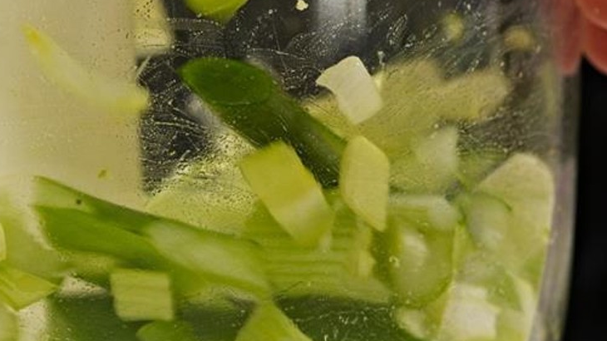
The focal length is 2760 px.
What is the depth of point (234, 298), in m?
0.337
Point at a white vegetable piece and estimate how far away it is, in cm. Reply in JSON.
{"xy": [84, 77], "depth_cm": 33.2}
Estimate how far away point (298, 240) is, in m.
0.340
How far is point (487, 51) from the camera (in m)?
0.362
